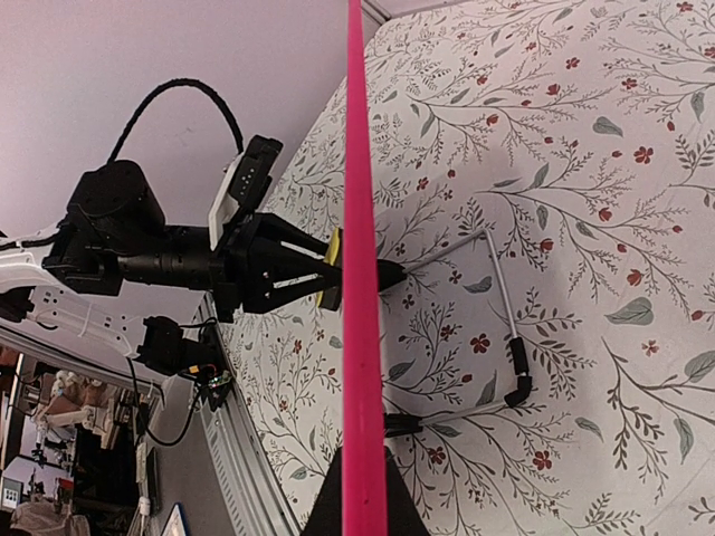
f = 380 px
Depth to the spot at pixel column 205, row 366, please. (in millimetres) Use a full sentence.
The range from the camera to the spot at pixel column 205, row 366 is 601 mm.

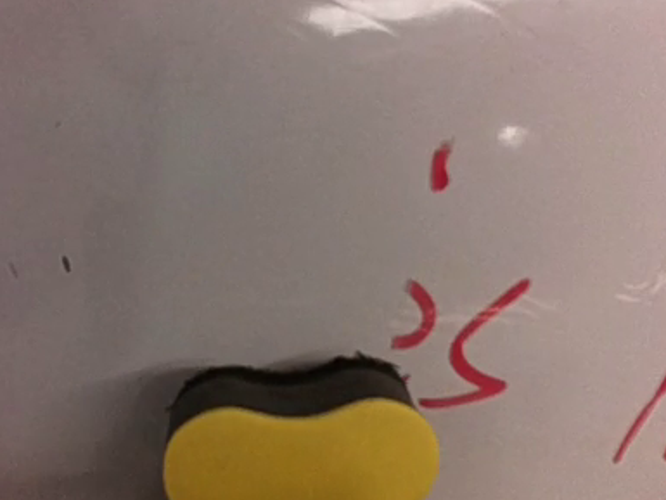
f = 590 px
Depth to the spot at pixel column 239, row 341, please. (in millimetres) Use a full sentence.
The range from the camera to the spot at pixel column 239, row 341 is 88 mm.

